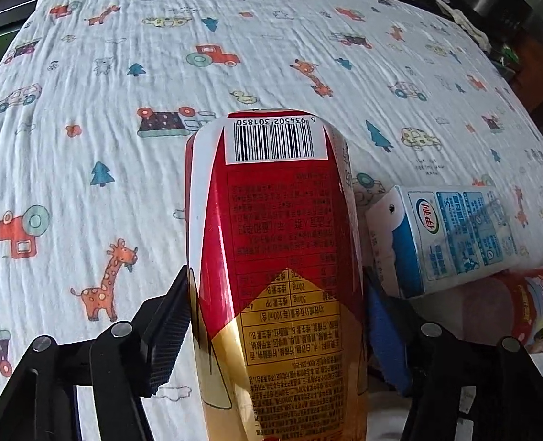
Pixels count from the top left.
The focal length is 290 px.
**quick q: the spot at pixel (446, 257) farther from cam than the red-and-gold tea bottle at pixel (276, 278)? (yes/no)**
yes

**How far is the blue-and-white milk carton at pixel (446, 235) away from the red-and-gold tea bottle at pixel (276, 278)? Round it.**
5 inches

**From where the camera stands, is the patterned cloth at pixel (121, 77) or the blue-and-white milk carton at pixel (446, 235) closer?**
the blue-and-white milk carton

**How far away from the viewer does the spot at pixel (425, 63) sit? Round it.**
12 inches

**How far apart are the spot at pixel (446, 257) and the patterned cloth at pixel (121, 77) in real space, point to point? Round it.**
10 inches

**What's the depth of the spot at pixel (216, 352) in this frame? Round it.**
3 inches

**Could you estimate how far the spot at pixel (309, 36) is from the camera? Round it.**
11 inches

**is the spot at pixel (384, 41) nearer to camera compared to the spot at pixel (373, 419)
(yes/no)**
no

